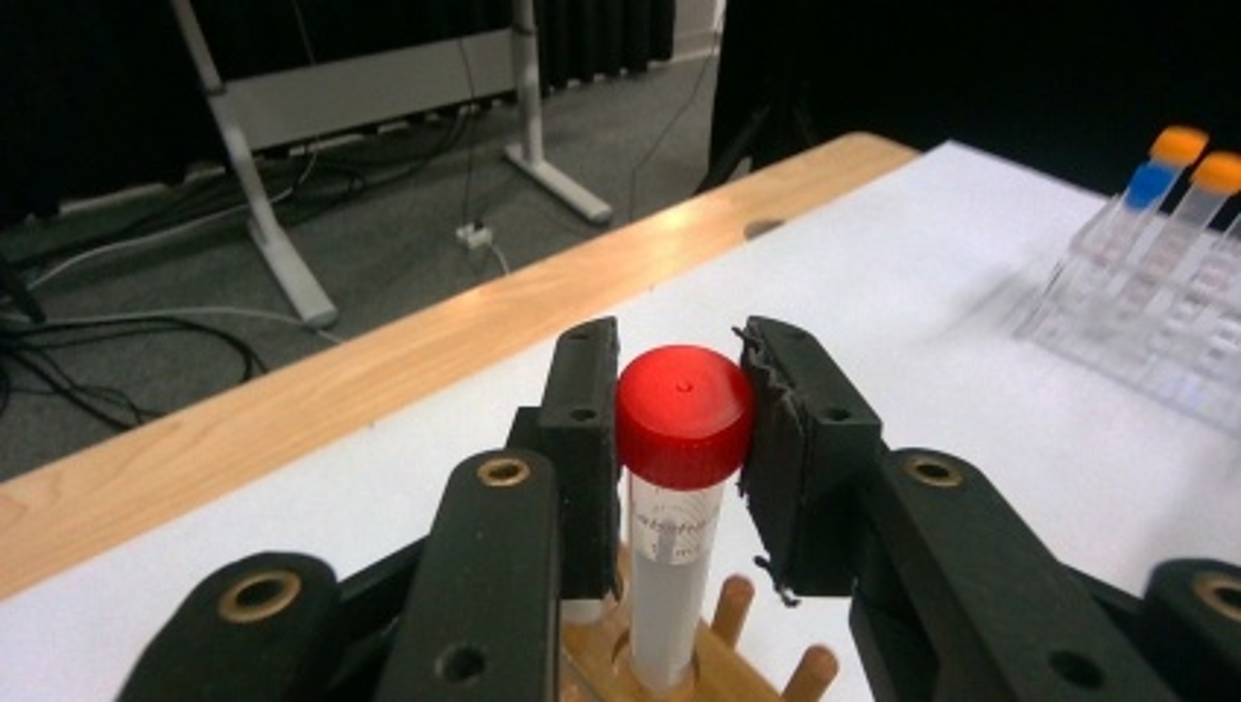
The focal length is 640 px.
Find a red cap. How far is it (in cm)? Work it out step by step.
Position in the image: (683, 387)
Edge pixels: (683, 346), (683, 489)
Apparent size = 489 - 346 = 143 px
Real size ≈ 2.1 cm
Distance = focal length * real size / apparent size = 640 * 2.1 / 143 = 9.4 cm
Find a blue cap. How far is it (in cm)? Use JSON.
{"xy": [1151, 179], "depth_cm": 32.5}
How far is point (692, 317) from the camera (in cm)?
41.2
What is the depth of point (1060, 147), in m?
0.971
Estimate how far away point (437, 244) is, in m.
1.619
